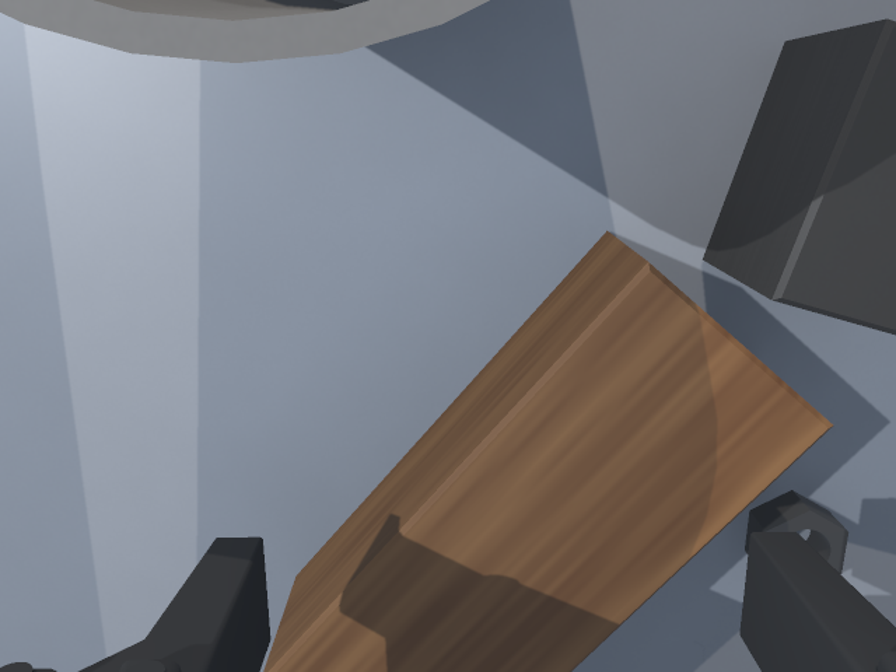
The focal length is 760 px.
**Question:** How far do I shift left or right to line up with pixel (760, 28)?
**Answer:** right 5.5 cm

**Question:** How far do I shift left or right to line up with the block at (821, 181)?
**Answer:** right 5.2 cm

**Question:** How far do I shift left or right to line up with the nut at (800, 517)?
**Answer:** right 7.2 cm

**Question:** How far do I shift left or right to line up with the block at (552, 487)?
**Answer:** right 1.0 cm

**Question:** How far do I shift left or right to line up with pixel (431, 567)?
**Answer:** left 1.2 cm

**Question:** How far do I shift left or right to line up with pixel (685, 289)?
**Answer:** right 4.4 cm

